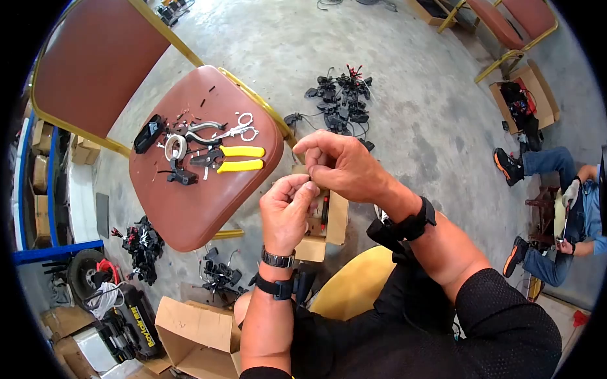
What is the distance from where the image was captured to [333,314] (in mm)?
486

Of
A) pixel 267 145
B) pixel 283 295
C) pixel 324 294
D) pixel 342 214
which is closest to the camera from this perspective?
pixel 283 295

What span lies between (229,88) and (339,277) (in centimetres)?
57.3

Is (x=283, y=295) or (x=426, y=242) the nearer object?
(x=426, y=242)

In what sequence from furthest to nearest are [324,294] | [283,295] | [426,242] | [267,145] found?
1. [324,294]
2. [267,145]
3. [283,295]
4. [426,242]

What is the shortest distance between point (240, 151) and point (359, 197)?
0.233 meters

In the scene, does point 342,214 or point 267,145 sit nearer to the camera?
point 267,145

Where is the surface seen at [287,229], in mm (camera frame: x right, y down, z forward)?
(-23, 55, 275)

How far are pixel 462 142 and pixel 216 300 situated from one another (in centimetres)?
142.8

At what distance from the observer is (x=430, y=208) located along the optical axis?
246 mm

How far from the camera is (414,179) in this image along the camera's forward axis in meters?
0.773

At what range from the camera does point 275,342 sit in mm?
257

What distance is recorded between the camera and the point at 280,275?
281 millimetres

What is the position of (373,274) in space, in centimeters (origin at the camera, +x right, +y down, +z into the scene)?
(19.1, 23.5, 49.5)

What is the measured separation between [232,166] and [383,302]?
1.534 ft

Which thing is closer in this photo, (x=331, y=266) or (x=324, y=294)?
(x=324, y=294)

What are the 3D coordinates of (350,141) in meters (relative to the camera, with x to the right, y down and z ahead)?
(0.058, -0.061, 0.243)

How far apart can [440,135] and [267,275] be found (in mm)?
935

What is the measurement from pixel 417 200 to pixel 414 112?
744 millimetres

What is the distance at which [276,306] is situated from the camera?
0.277m

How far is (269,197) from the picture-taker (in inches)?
11.12

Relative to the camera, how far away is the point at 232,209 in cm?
38.4

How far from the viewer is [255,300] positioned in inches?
10.98
